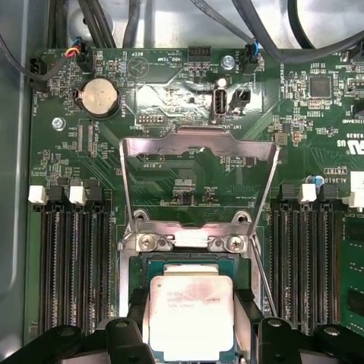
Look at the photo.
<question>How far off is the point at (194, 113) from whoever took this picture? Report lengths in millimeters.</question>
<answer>168 mm</answer>
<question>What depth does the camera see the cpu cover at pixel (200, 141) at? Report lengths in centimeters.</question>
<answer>16.5 cm</answer>
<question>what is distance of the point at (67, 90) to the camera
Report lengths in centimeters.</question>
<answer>16.9 cm</answer>
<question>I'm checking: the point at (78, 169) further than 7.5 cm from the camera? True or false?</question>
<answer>true</answer>
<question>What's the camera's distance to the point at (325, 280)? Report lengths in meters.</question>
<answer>0.160 m</answer>
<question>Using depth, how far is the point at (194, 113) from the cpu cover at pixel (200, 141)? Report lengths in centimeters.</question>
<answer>1.7 cm</answer>
